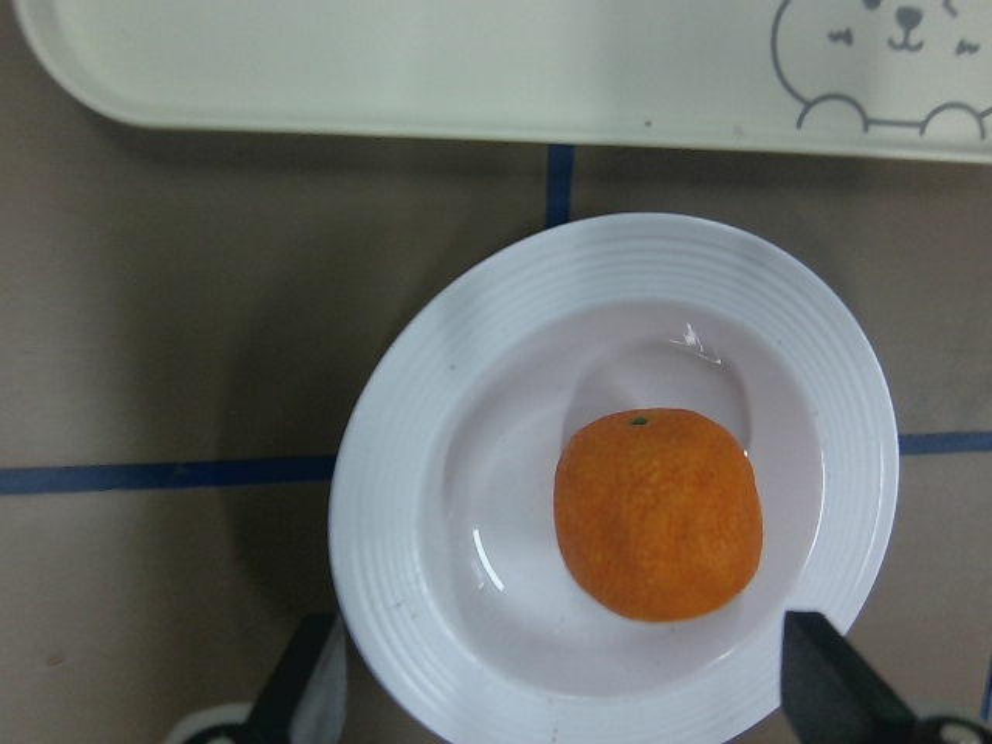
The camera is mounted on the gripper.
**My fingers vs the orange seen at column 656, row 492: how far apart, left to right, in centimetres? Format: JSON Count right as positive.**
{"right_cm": 4}

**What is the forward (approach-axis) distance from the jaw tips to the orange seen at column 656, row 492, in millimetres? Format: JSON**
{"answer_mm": 92}

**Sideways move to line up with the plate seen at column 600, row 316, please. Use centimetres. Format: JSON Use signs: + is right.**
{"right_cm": 3}

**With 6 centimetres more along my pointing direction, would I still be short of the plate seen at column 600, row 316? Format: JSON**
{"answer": true}

